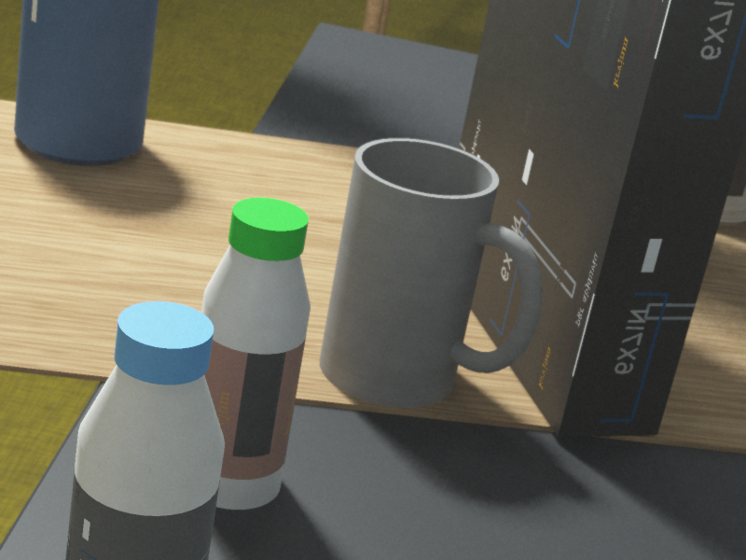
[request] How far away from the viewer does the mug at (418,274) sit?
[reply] It's roughly 0.705 metres from the lens.
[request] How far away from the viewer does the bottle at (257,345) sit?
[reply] It's roughly 0.612 metres from the lens.
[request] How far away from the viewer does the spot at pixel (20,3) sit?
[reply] It's roughly 3.229 metres from the lens.
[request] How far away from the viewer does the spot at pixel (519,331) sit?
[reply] It's roughly 0.712 metres from the lens.
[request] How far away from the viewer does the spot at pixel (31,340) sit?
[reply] It's roughly 0.735 metres from the lens.
